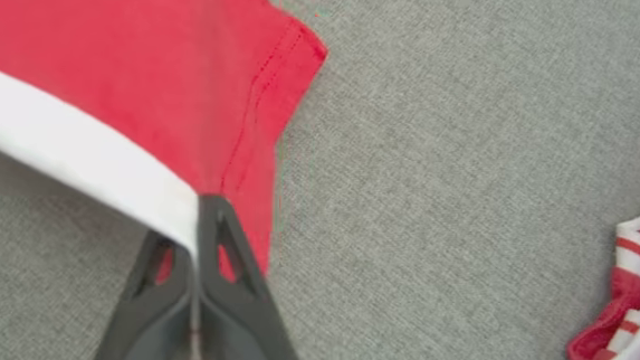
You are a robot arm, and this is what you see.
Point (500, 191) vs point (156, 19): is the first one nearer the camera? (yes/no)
No
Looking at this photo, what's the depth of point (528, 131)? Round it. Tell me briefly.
I'd estimate 10in.
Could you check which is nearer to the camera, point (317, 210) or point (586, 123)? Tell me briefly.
Point (317, 210) is the nearer one.
